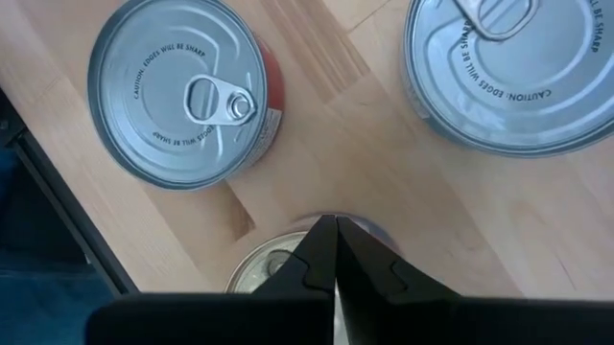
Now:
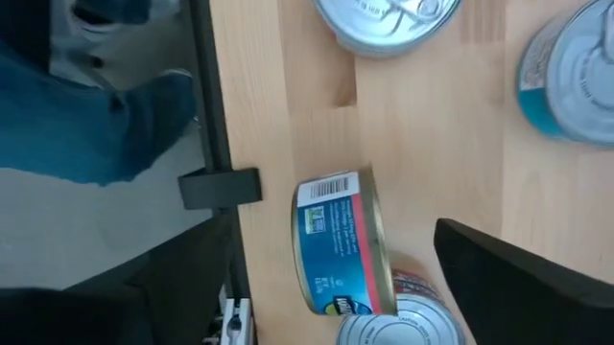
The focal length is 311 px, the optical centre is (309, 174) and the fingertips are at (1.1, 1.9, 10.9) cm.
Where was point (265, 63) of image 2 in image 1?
[151, 229]
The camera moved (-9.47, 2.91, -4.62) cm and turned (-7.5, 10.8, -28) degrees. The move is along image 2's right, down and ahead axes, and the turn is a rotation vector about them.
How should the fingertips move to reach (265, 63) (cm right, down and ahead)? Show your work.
Same point in image 1: (151, 229)
Lens distortion: small
Corrected for the turn = (151, 229) rotated by (7.5, -10.8, 28) degrees = (72, 88)
Disparity in x = 72 - 265 = -193 px
Pixels from centre = 72 - 309 = -237 px
Depth = (focal length · move right - pixels from centre · move ahead) / disparity = (311 · (-9.47) - (-237) · (-4.62)) / (-193) = (-2945.17 - 1094.94) / (-193) = -4040.11 / (-193) = 20.9 cm
Right of the camera = (x - centre x) · depth / focal length = (265 - 309) · 20.9 / 311 = -3.0 cm
Down from the camera = (y - centre y) · depth / focal length = (63 - 174) · 20.9 / 311 = -7.5 cm
From the fingertips = (right, down, depth) - fingertips = (-3.0, -7.5, 20.9) - (1.1, 1.9, 10.9) = (-4.1, -9.4, 10.0) cm
Is that point where the fingertips would close? no
